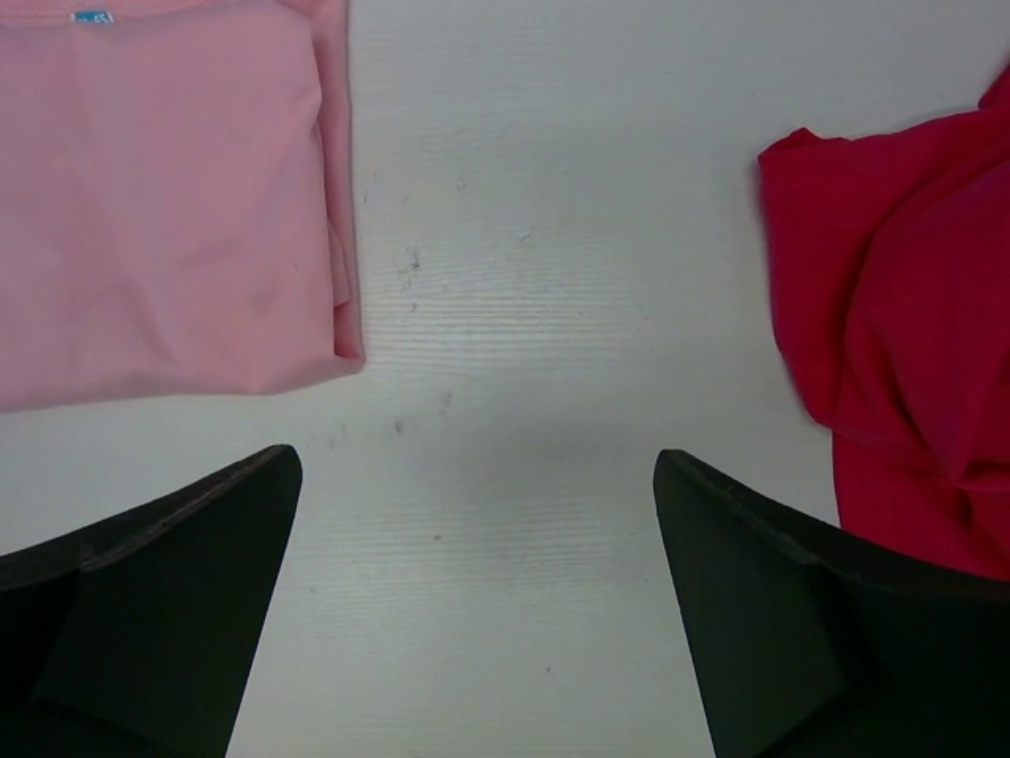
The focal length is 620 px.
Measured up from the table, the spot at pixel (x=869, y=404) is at 3.2 cm.
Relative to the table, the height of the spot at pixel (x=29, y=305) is 2.1 cm.
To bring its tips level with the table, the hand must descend 17.7 cm.
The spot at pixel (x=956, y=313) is 7.9 cm above the table.
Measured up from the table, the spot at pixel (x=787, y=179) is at 2.3 cm.
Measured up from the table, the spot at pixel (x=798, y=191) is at 2.4 cm.
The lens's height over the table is 32.5 cm.
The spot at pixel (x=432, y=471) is 0.0 cm above the table.
